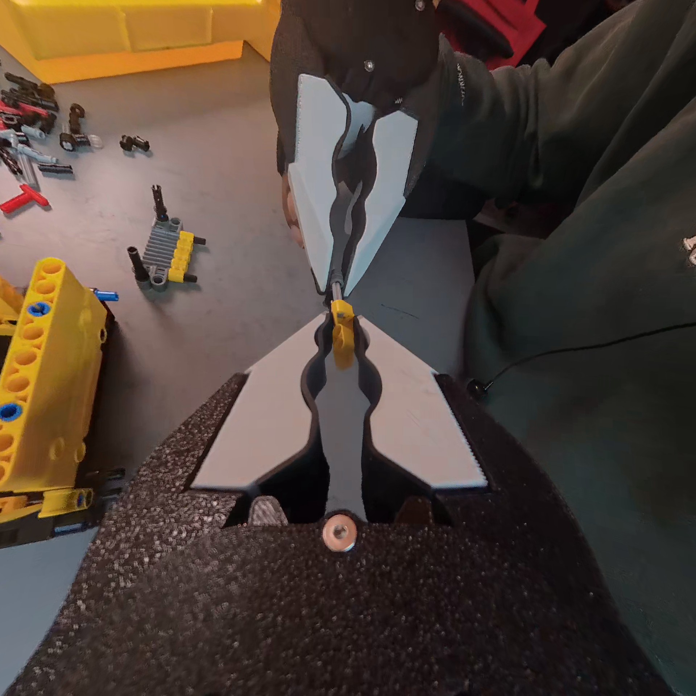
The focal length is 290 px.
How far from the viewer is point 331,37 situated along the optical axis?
138mm

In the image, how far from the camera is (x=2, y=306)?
10.8 centimetres

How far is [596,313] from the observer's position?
18.1 cm

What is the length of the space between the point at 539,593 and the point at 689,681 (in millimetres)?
171

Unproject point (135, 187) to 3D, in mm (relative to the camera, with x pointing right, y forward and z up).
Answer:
(-149, 204, 112)

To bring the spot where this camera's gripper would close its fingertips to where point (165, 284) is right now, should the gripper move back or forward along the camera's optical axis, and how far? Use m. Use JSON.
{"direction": "forward", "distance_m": 0.025}

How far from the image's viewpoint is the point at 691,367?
5.41 inches

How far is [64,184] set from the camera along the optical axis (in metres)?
0.186

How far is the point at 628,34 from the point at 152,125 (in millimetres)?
372

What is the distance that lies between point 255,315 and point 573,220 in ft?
0.781

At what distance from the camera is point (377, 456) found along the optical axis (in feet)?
0.232

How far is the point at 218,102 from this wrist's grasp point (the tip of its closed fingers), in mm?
271

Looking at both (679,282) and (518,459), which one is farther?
(679,282)

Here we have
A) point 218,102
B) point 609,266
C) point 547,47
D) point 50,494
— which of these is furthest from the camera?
point 547,47

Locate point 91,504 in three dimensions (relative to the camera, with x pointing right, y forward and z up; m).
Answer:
(-0.105, 0.120, -0.064)

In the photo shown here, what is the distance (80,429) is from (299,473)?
0.098 metres

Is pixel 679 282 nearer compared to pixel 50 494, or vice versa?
pixel 50 494

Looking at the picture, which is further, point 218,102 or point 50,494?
point 218,102

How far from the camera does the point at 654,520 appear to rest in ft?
0.441

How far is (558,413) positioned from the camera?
0.577 ft

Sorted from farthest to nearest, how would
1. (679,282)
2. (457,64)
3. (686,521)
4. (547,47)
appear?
(547,47), (457,64), (679,282), (686,521)

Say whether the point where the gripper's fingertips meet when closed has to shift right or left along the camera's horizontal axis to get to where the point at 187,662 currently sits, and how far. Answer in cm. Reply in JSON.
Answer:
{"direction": "left", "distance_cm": 2.1}

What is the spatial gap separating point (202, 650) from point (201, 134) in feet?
1.050

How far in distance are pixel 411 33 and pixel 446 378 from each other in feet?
0.580

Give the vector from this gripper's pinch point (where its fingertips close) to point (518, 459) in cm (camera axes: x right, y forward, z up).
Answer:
(4.1, -8.3, -4.1)

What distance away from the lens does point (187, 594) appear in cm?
4.5

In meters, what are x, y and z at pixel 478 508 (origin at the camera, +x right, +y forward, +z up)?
(0.027, 0.060, -0.033)
